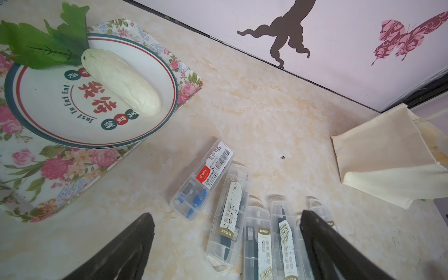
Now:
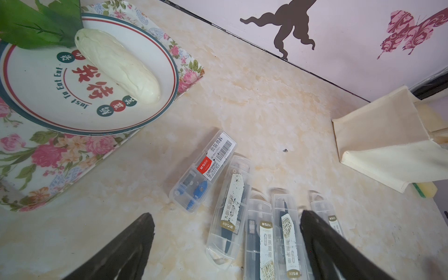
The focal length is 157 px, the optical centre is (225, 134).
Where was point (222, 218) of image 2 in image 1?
[221, 226]
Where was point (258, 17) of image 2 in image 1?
[254, 29]
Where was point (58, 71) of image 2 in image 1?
[65, 88]
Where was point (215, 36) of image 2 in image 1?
[213, 48]
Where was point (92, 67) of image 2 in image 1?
[97, 83]
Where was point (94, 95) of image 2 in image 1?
[98, 110]
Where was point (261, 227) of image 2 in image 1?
[259, 234]
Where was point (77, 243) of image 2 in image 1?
[82, 252]
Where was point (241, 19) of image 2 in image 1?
[237, 31]
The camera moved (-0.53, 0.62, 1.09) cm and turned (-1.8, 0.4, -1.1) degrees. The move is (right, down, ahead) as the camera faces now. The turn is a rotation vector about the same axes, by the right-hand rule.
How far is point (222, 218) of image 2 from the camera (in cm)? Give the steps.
In image 1: (221, 226)
Lens distortion: small, but non-square pixels can throw off triangulation
Depth ~ 20.5 cm
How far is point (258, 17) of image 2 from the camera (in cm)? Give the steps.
In image 1: (254, 29)
Lens distortion: small, but non-square pixels can throw off triangulation
Depth ~ 43.0 cm
